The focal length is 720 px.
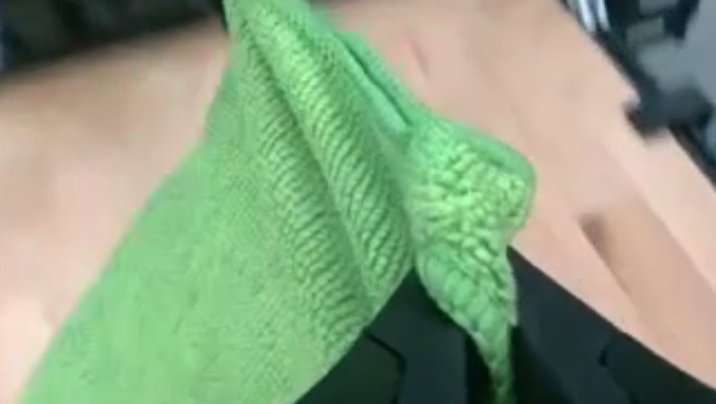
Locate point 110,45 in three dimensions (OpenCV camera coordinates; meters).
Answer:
(-0.174, -0.111, 0.515)

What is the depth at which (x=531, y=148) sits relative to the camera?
1.478 ft

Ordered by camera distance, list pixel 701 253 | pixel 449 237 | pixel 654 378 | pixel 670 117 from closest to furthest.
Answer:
pixel 654 378, pixel 449 237, pixel 701 253, pixel 670 117

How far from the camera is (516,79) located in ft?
1.582

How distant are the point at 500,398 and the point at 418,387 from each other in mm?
22

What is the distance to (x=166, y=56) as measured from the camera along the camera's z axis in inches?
19.98

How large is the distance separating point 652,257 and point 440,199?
1.163 feet

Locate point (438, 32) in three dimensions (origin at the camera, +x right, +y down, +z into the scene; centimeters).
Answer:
(5.9, -12.2, 51.1)

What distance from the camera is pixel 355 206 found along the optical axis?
4.22 inches

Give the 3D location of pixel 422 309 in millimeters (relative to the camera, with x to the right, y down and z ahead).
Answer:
(7, 12, 82)

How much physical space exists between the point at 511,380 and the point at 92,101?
18.04 inches

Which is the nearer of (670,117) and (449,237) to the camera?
(449,237)

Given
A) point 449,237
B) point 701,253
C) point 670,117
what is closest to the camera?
point 449,237

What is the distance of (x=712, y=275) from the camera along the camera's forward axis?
0.396 m

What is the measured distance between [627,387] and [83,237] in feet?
1.345

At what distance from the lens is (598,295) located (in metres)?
0.394

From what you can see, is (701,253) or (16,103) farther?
(16,103)

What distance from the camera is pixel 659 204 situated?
1.387 feet

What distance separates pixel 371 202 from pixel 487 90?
1.278 feet

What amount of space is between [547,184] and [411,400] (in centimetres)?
39.0

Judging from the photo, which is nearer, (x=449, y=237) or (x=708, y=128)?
(x=449, y=237)

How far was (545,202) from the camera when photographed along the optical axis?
0.428 m

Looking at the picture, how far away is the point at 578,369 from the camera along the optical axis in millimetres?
67
